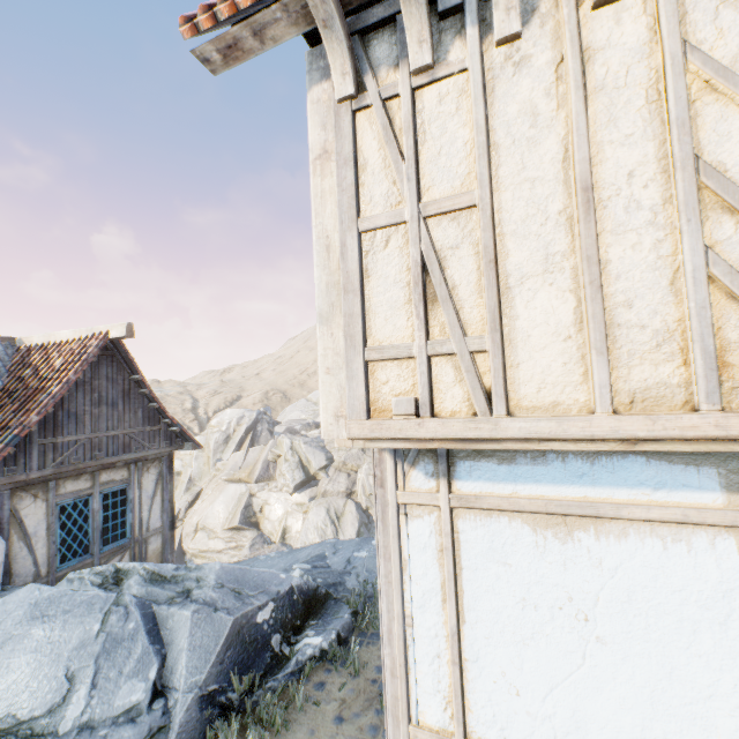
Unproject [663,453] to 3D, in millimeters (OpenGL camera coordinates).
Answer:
(1881, -536, -2365)

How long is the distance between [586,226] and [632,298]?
46 centimetres

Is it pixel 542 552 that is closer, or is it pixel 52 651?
pixel 542 552

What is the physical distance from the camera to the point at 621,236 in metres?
2.00

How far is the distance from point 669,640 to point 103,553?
9952mm

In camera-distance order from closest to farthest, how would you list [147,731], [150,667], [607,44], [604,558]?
[607,44] < [604,558] < [147,731] < [150,667]

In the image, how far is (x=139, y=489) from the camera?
903 cm

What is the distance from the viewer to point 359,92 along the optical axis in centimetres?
265

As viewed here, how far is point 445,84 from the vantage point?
2410mm

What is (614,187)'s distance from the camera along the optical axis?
2.02 m

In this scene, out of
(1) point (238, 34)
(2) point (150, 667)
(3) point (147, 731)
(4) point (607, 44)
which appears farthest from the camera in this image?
(2) point (150, 667)

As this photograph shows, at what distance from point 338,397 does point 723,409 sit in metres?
2.13

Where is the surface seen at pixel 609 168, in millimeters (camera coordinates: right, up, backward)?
(1318, 1109, -2033)

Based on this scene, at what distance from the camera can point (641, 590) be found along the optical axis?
93.7 inches

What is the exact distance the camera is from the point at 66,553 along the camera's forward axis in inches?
294

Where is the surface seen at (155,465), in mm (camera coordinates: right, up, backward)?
(-5534, -2491, -9547)

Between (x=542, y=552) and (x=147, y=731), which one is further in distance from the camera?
(x=147, y=731)

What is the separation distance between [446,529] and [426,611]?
693 millimetres

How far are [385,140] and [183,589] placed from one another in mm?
6891

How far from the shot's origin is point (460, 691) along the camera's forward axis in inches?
108

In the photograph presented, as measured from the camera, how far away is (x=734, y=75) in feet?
5.94

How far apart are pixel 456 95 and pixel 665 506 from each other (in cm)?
294

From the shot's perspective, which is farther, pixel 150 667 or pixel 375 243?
pixel 150 667
